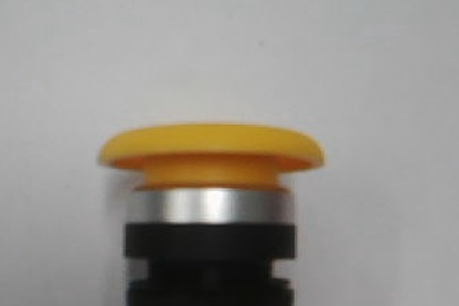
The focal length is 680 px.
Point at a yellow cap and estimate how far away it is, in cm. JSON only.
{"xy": [203, 154], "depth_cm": 10.1}
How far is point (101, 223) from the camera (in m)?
0.136
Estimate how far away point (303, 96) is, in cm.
14.2
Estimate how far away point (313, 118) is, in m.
0.143
